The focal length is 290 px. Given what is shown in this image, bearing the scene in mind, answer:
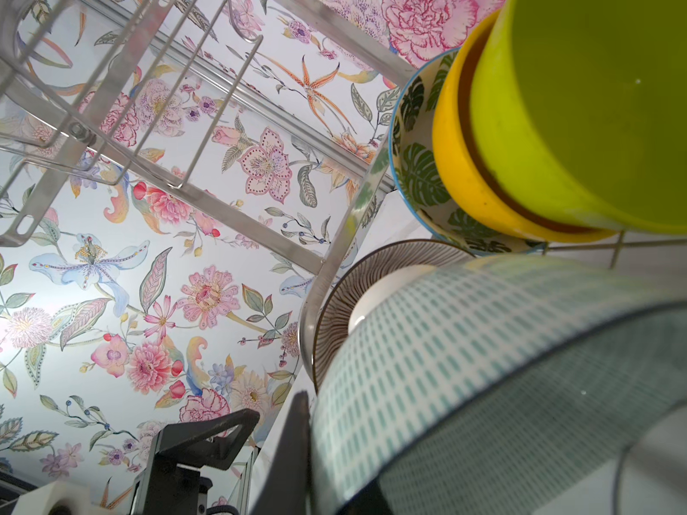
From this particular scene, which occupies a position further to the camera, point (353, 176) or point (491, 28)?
point (353, 176)

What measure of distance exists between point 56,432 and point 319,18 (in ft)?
3.268

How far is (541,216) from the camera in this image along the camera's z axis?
133 mm

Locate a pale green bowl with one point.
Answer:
(496, 357)

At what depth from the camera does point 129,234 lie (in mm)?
665

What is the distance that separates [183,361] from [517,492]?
0.781 m

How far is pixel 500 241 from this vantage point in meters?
0.179

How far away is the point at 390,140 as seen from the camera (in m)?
0.167

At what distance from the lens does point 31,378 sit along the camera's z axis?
2.085 feet

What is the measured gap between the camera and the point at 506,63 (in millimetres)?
100

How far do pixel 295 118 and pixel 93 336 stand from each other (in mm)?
711

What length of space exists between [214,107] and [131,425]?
78.4cm

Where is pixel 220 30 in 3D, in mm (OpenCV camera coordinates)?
(-239, -413, 520)

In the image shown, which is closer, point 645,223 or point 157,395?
point 645,223

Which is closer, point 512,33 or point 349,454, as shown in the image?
point 349,454

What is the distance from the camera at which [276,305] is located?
75.9cm

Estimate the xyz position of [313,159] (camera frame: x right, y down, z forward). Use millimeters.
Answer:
(-83, -247, 754)

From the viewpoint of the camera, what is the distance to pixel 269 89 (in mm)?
639
